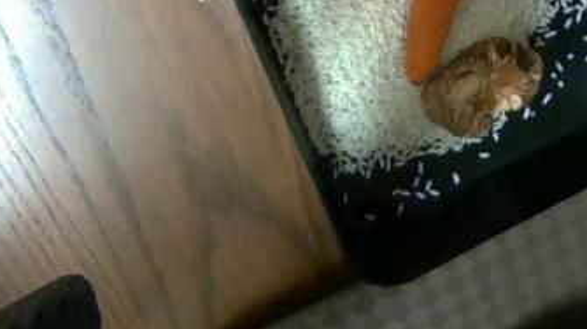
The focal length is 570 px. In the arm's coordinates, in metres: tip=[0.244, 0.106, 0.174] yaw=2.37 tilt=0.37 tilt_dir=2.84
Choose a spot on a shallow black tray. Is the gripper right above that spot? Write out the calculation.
Shallow black tray: pixel (565, 147)
Going straight down, the gripper lands at: (236, 66)
Gap right in the image ≈ 0.181 m
Gap up in the image ≈ -0.057 m
Image right, in the arm's axes = (cos(yaw), sin(yaw)) = (cos(2.37), sin(2.37)) = (-0.717, 0.697)
Image up, in the arm's axes = (-sin(yaw), cos(yaw)) = (-0.697, -0.717)
Move = gap right × image right + gap up × image up = 0.181 × (-0.717, 0.697) + (-0.057) × (-0.697, -0.717) = (-0.090, 0.167) m
Target = tip + move = (0.244, 0.106) + (-0.090, 0.167) = (0.154, 0.273) m
Length of the move = √((-0.090)² + 0.167²) = 0.190 m
Lined up (within 0.02 m)? 0.190 ≥ 0.02, so no
